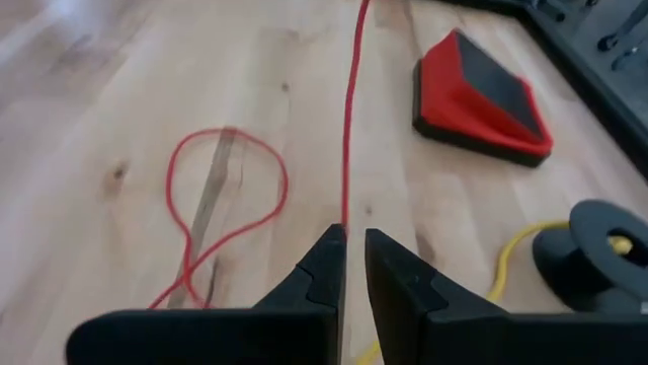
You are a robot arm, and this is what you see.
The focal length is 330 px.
1. Up or down relative to the camera picture to get the arm pointing at the round black reel at column 609, row 272?
down
2. how far ahead of the gripper tips is the round black reel at column 609, row 272 along its axis
(in inches) Digits only.
1.9
3. How far is the round black reel at column 609, row 272 laterally from where the fingertips are? (in inches) Digits only. Use signs: + is right.
+5.4
